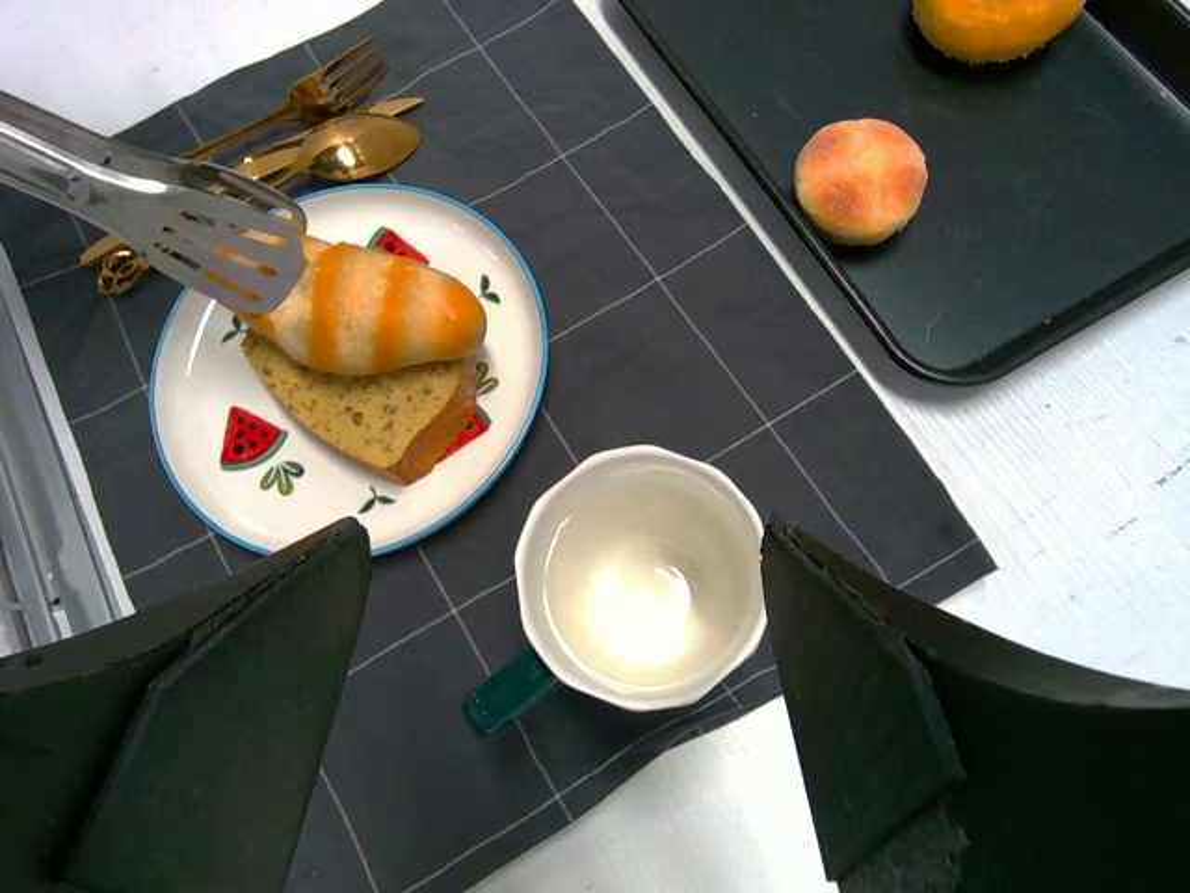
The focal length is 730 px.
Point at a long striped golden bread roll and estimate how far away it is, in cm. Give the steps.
Position in the image: (365, 311)
Opposite edges: (288, 296), (481, 344)
Size in pixels = sqrt((481 - 288)**2 + (344 - 296)**2) = 199 px
Physical size ~ 8.9 cm
Depth = focal length * physical size / size in pixels = 730 * 8.9 / 199 = 32.6 cm
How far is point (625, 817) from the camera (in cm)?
31.3
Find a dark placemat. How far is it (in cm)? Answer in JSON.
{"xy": [692, 352], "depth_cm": 37.0}
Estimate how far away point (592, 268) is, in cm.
38.9
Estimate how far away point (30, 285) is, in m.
0.418
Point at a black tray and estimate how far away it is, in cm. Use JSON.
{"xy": [1051, 218], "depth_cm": 37.4}
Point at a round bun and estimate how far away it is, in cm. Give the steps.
Position in the image: (861, 168)
Opposite edges: (796, 182), (925, 182)
Size in pixels = 925 - 796 = 129 px
Physical size ~ 6.1 cm
Depth = focal length * physical size / size in pixels = 730 * 6.1 / 129 = 34.5 cm
